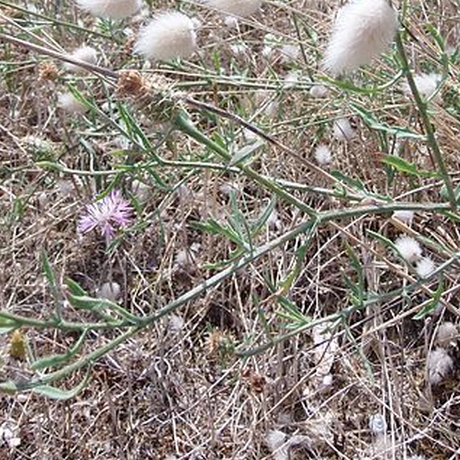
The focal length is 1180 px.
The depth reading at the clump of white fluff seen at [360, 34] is 34 cm.
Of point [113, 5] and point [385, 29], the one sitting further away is point [113, 5].
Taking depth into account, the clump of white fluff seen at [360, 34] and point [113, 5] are 12 cm apart.
